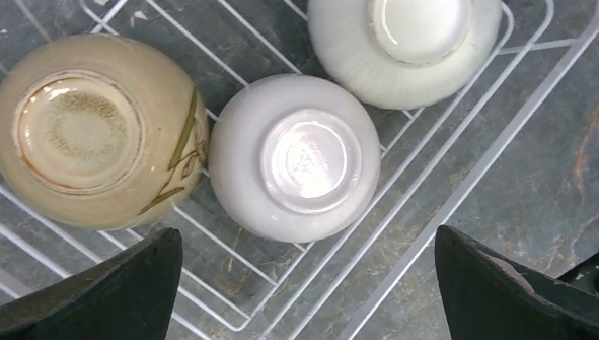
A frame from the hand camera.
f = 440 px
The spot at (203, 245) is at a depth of 313 millimetres.
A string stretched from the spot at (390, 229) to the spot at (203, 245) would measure 140 millimetres.
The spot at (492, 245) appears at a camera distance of 347 millimetres.
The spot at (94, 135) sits 215 millimetres from the camera.
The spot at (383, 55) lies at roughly 235 millimetres from the camera.
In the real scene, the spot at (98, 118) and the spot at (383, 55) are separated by 148 millimetres, point to point.
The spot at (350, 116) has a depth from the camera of 253 millimetres.
